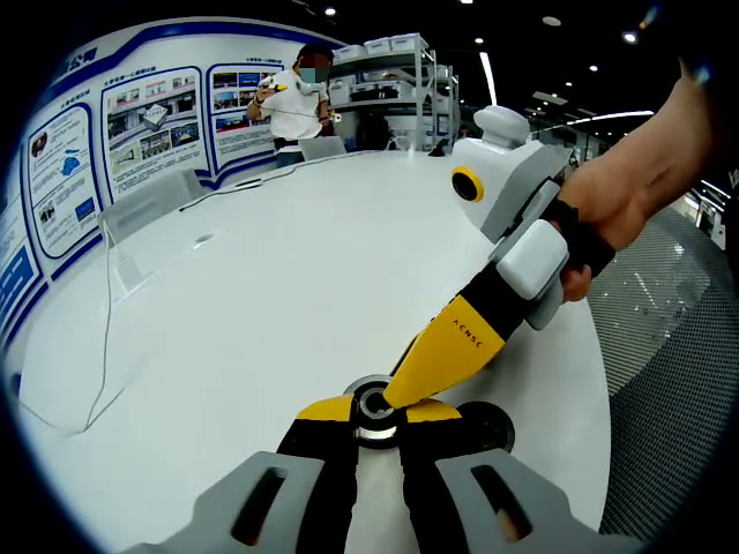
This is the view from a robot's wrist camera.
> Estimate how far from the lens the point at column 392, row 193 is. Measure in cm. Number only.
52.6
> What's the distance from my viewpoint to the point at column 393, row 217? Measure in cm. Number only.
39.4
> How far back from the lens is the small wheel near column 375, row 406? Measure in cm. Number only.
12.0
